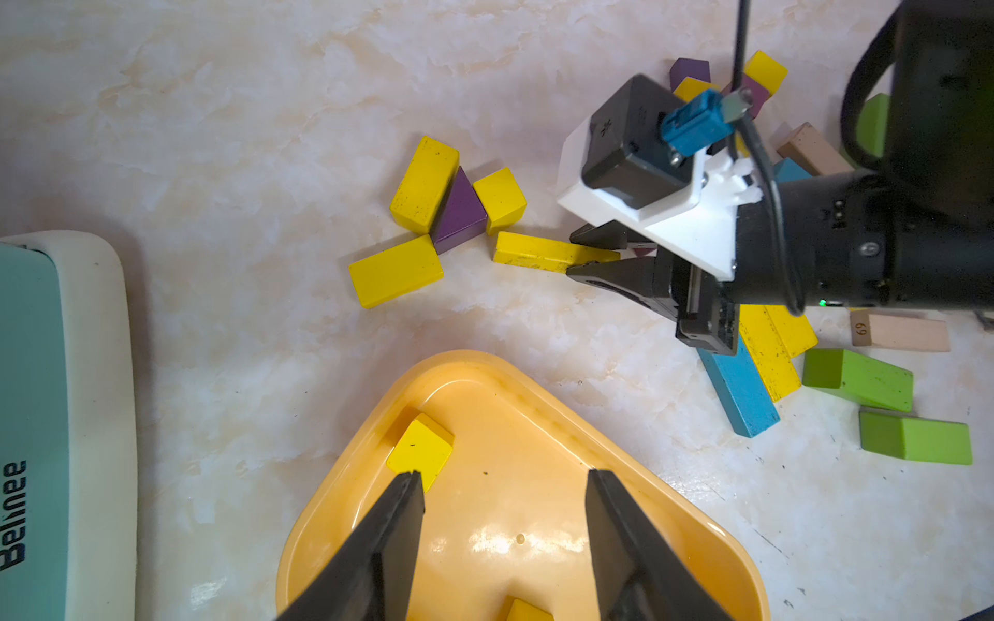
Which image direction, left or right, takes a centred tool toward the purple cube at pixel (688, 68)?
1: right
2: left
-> 1
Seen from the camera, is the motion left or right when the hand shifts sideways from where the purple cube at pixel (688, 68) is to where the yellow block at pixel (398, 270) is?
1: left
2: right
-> 1
